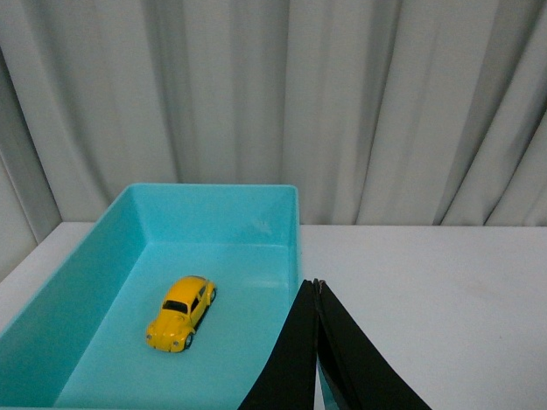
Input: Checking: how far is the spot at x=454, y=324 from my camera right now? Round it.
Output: about 0.41 metres
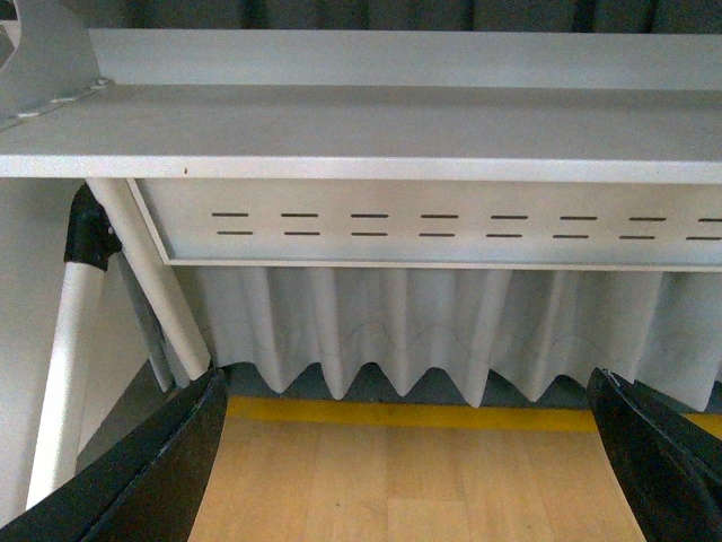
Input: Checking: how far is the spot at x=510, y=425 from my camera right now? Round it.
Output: about 0.76 metres
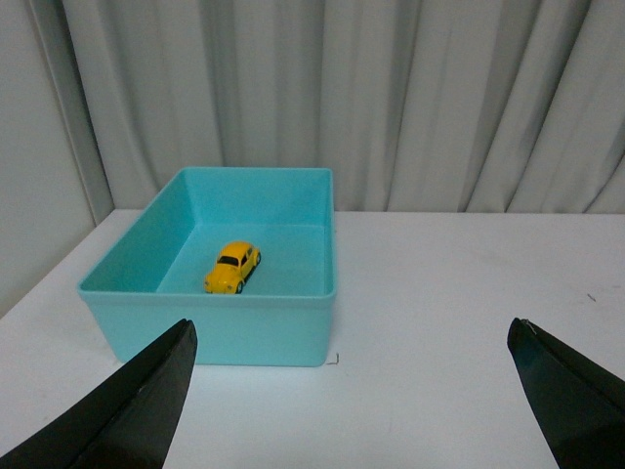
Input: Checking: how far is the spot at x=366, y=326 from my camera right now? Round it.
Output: about 0.46 metres
